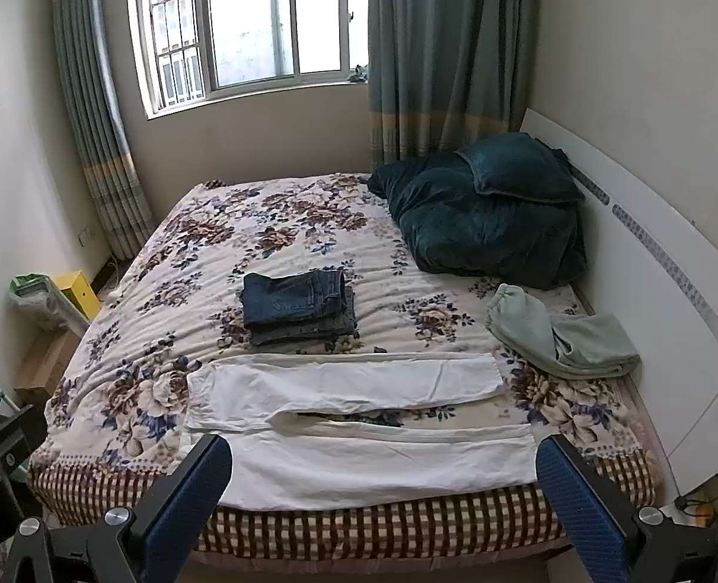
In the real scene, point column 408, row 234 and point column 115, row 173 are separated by 2.00 meters, point to point.
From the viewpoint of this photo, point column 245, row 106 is 1.87 meters away.
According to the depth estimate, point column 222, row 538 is 0.60 meters from the camera.
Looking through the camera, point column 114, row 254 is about 2.34 meters away.
